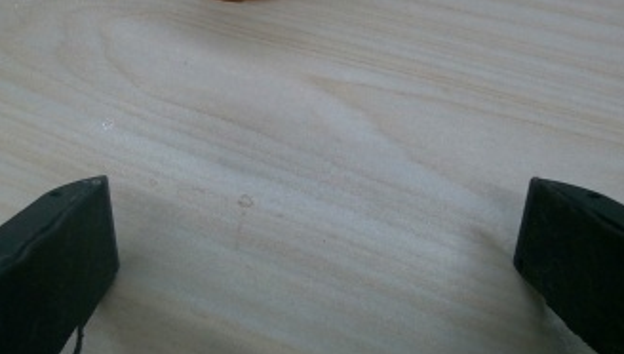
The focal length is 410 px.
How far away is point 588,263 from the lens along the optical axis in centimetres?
7.3

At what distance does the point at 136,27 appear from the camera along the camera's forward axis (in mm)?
125

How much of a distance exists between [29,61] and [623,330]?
0.503ft

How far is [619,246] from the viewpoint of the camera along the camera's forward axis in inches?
2.64

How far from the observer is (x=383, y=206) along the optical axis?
0.346ft

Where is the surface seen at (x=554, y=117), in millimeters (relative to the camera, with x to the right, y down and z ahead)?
(68, -17, 121)

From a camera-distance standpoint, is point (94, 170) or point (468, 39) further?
point (468, 39)

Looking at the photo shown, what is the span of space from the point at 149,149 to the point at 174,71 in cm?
2.7

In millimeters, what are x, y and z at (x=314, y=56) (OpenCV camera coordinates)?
(1, -36, 124)

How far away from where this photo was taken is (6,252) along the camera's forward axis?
5.5 centimetres

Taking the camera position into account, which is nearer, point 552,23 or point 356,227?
point 356,227

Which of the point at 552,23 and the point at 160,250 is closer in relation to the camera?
the point at 160,250

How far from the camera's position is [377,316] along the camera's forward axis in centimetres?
9.4

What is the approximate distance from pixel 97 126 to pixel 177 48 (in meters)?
0.034

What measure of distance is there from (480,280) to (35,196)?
111mm

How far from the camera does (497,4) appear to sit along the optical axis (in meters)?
0.138

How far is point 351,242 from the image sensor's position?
10.1cm

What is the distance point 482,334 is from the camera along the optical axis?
0.310ft

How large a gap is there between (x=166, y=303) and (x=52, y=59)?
83 mm

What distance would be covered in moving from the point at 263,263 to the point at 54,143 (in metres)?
0.066

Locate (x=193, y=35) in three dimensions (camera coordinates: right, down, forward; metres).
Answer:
(-0.037, -0.044, 0.125)
